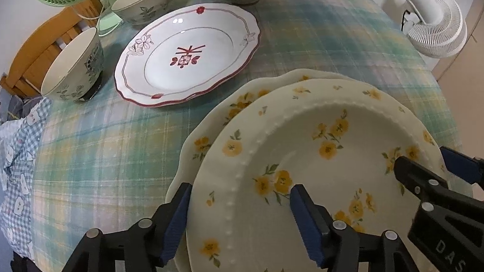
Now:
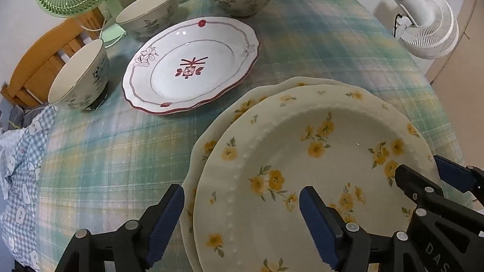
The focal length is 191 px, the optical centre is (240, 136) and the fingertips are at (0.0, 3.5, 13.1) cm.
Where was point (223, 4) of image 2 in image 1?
out of view
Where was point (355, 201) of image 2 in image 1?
[366, 210]
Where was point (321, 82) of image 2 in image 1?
[328, 76]
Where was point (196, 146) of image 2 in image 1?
[187, 143]
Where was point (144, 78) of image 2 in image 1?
[138, 68]
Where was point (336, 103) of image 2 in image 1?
[352, 101]
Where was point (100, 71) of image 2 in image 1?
[93, 60]
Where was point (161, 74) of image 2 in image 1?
[155, 63]
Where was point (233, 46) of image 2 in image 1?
[232, 33]
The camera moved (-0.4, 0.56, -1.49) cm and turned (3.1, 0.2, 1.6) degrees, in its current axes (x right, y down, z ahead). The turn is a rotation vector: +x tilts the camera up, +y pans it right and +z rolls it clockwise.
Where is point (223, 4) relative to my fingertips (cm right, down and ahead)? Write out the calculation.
Match in image 1: out of view, so can't triangulate
Estimated depth ~ 23.4 cm
Right of the camera ~ -2.6 cm
Down from the camera ~ -19.8 cm
From the fingertips = (right, down, depth) - fingertips = (-2.6, -19.8, 23.4) - (0.0, 3.5, 13.1) = (-2.6, -23.3, 10.3) cm
Between the fingers? no
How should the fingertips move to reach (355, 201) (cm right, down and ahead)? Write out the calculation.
Match in image 1: (366, 210)
Lens distortion: large, but it has little effect on this depth
Without the rotation = (366, 210) rotated by (-3.1, -0.2, -1.6) degrees = (370, 218)
Shift in y = 218 - 201 = 17 px
Pixels from centre = 218 - 136 = 82 px
Depth = (focal length * move down - pixels from centre * move ahead) / shift = (191 * 0.56 - 82 * (-1.49)) / 17 = (106.96 - (-122.18)) / 17 = 229.14 / 17 = 13.5 cm
Right of the camera ~ 9.9 cm
Down from the camera ~ 5.6 cm
From the fingertips = (right, down, depth) - fingertips = (9.9, 5.6, 13.5) - (0.0, 3.5, 13.1) = (9.9, 2.1, 0.4) cm
Between the fingers? no
